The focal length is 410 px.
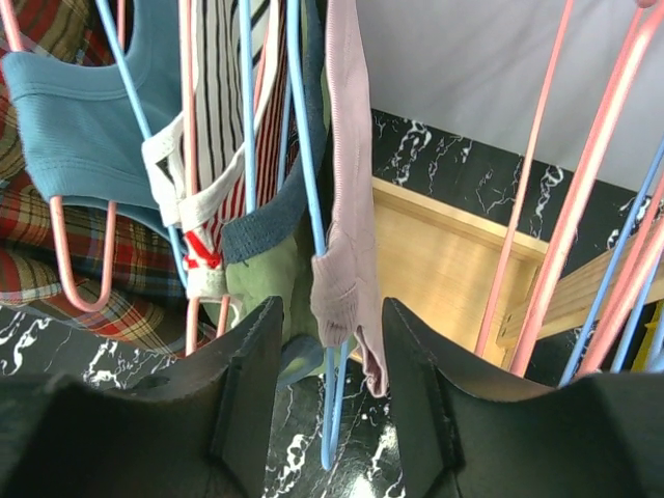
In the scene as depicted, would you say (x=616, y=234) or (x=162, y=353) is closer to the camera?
(x=162, y=353)

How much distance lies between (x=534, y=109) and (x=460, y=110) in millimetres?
105

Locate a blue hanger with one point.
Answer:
(308,187)

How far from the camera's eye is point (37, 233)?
1.018ft

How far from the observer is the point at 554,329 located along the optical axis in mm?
373

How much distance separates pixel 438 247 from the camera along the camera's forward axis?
0.58m

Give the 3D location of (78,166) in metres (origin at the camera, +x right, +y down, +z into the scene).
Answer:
(-0.129, -0.043, 0.201)

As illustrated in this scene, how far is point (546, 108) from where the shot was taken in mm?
522

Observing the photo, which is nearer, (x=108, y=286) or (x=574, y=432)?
(x=574, y=432)

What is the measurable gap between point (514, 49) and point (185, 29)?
423 mm

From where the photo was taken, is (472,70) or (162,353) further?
(472,70)

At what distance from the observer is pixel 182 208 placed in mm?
167

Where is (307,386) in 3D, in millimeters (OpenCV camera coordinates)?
(-38, 178, 543)

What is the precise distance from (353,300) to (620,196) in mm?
595

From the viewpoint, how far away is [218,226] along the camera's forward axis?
0.18 meters

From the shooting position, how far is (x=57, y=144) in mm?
195

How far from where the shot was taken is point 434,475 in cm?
7.3

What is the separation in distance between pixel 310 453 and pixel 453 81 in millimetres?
528
